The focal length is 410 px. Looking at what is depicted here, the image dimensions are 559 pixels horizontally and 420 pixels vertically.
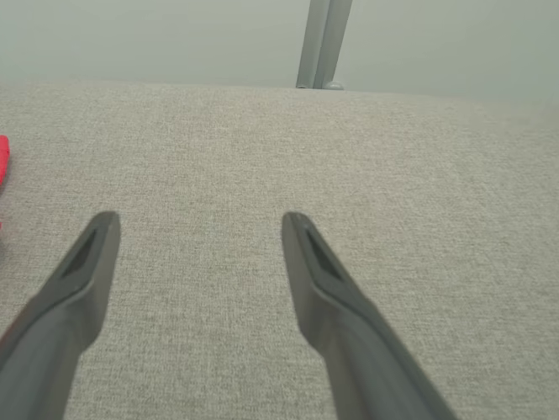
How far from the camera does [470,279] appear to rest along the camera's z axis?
24.3 cm

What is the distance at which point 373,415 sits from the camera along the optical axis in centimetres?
6.7

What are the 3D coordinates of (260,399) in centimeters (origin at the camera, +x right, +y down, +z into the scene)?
(-0.8, 8.0, 17.6)

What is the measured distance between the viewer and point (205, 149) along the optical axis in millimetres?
307

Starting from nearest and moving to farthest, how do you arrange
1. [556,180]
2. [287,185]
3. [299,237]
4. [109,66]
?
[299,237] → [287,185] → [556,180] → [109,66]

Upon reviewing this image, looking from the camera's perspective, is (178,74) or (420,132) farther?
(178,74)

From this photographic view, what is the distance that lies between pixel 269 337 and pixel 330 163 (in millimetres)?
155

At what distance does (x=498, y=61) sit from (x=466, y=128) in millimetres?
508

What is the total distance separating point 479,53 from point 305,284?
0.832m

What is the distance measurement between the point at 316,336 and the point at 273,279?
0.136 metres

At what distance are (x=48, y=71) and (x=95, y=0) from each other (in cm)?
15.8

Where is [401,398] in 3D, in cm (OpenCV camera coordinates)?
(1.8, 2.8, 6.7)

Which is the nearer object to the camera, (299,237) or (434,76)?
(299,237)

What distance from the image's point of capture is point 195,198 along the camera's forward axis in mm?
261

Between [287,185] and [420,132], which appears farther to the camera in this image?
[420,132]

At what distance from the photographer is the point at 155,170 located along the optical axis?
0.278 meters

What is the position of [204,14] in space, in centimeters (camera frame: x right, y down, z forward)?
(-12.0, -32.5, 66.1)

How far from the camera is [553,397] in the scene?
202mm

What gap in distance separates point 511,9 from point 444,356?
0.741m

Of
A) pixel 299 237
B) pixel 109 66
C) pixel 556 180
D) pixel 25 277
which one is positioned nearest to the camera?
pixel 299 237

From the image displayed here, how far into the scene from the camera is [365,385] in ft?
0.229

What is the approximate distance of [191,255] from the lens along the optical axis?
0.225 metres

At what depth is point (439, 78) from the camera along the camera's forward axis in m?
0.811
